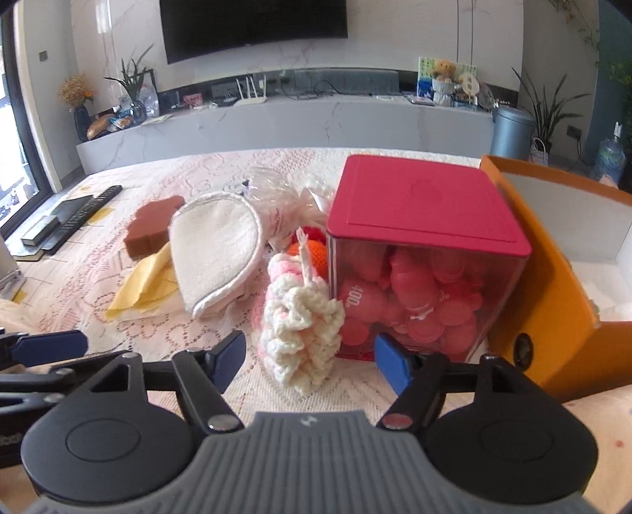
The spot at pixel (243, 145) and the black remote at (89, 211): which one is nearer to the camera?
Answer: The black remote at (89, 211) is nearer the lens.
Quick one: the open orange box at (553, 276) nearer the lens than the crinkled plastic bag at (284, 213)?
Answer: yes
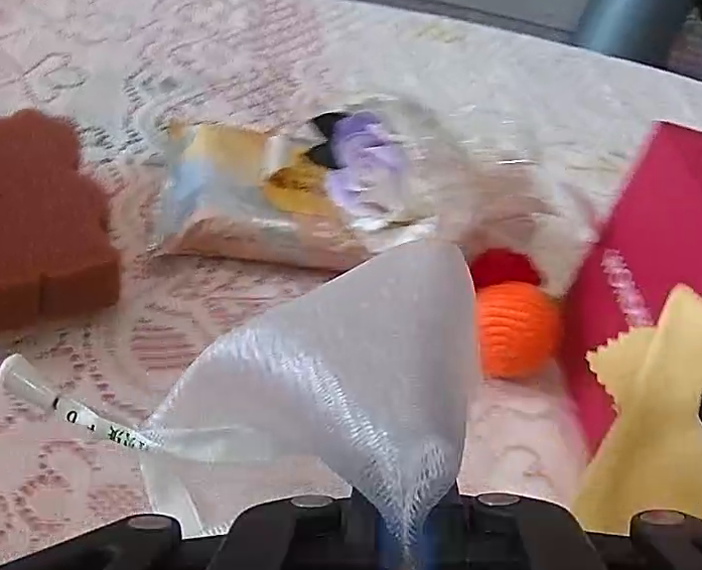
The spot at pixel (156, 222) and the spot at pixel (518, 70): which one is nearer to the camera?
Answer: The spot at pixel (156, 222) is nearer the lens.
Quick one: the spot at pixel (134, 423) nearer the lens than the spot at pixel (186, 148)?
Answer: yes
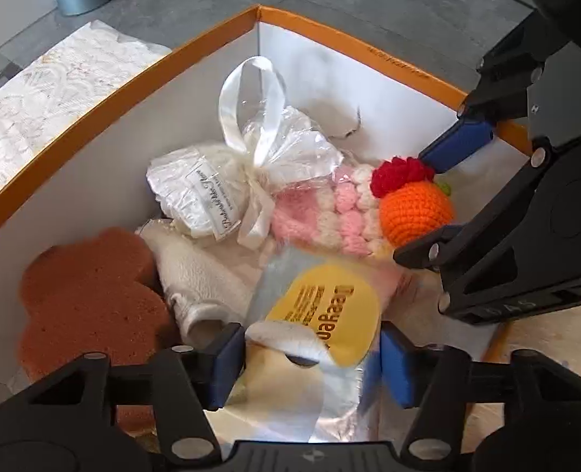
Quick one: the spot at pixel (67, 75) nearer the lens than the spot at pixel (60, 4)?
Answer: yes
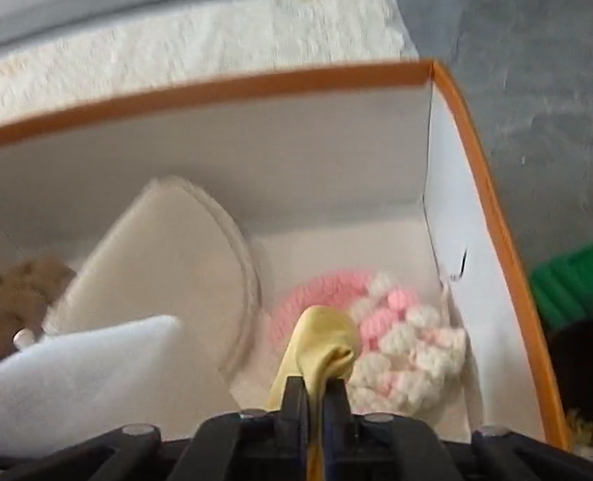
Quick one: the spot at pixel (406, 182) nearer the lens than the spot at pixel (265, 27)?
Answer: yes
